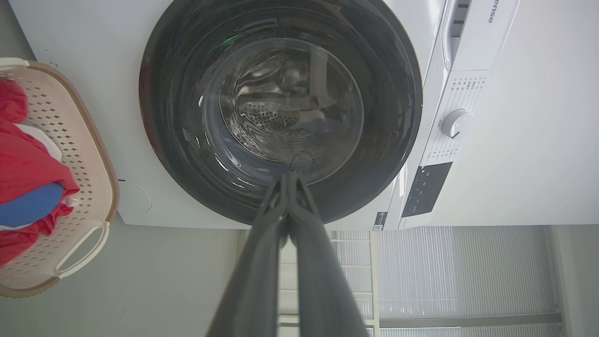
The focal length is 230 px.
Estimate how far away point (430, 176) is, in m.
0.523
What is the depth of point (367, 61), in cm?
36.6
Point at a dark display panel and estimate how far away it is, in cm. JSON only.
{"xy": [426, 189], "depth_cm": 54.2}
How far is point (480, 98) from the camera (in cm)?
42.5
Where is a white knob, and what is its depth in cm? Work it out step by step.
Position in the image: (456, 123)
Edges: (449, 137), (464, 109)
Span in pixels = √((464 - 449)² + (137 - 109)²) = 32 px
True span ≈ 5.8 cm
Depth = focal length · true span / span in pixels = 230 · 5.8 / 32 = 41.7 cm
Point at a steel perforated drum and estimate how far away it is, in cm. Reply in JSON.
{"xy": [274, 122], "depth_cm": 49.4}
